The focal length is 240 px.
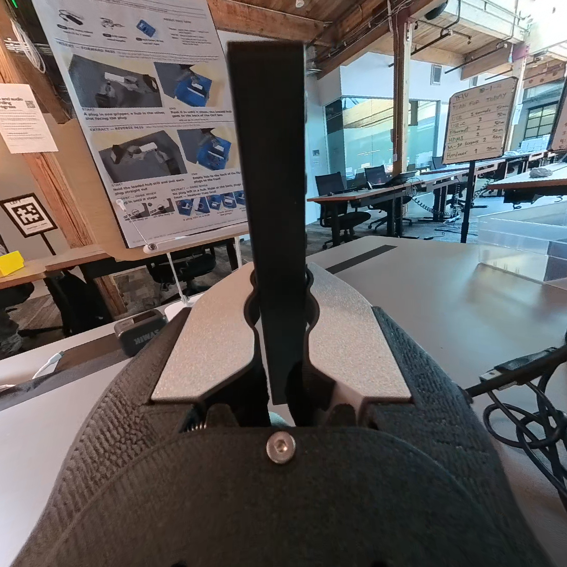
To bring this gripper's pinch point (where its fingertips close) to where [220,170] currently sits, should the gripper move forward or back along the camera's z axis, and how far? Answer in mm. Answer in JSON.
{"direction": "forward", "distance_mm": 331}

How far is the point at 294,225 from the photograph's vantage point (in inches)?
3.55

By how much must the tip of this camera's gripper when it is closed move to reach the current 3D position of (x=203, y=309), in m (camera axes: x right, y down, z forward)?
(-0.031, 0.020, -0.051)

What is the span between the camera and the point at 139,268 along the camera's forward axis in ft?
13.736

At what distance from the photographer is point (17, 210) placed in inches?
77.60

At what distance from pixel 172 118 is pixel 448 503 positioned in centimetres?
57.0

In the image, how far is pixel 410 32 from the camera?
358.8 centimetres

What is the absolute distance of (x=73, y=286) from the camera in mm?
1773

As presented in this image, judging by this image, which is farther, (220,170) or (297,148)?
(220,170)

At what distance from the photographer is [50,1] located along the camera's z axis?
35.7cm

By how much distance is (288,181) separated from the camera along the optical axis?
0.082m

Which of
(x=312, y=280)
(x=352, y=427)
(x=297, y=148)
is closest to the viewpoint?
(x=352, y=427)

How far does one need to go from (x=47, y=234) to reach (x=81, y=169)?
3.167m

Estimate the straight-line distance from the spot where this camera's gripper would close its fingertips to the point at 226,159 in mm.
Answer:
429

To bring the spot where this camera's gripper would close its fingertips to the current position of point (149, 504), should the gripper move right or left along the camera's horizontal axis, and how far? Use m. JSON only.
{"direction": "left", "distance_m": 0.023}

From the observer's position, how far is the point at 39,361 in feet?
1.392

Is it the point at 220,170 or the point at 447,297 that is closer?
the point at 447,297

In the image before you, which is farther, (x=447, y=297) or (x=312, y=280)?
(x=447, y=297)

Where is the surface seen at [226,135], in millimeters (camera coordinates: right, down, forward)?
(-115, -298, 479)

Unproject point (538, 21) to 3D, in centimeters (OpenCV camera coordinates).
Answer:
(534.9, -551.0, 499.5)

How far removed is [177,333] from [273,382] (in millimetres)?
77

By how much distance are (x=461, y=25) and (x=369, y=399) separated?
7627 mm

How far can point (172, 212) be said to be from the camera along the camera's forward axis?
0.437 meters

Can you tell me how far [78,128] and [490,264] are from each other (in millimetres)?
796

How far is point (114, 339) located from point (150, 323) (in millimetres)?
126

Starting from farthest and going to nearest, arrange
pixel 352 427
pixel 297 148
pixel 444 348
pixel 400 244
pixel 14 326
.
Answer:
pixel 14 326
pixel 400 244
pixel 444 348
pixel 297 148
pixel 352 427

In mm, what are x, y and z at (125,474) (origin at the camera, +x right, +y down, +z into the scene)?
(-30, 37, 46)
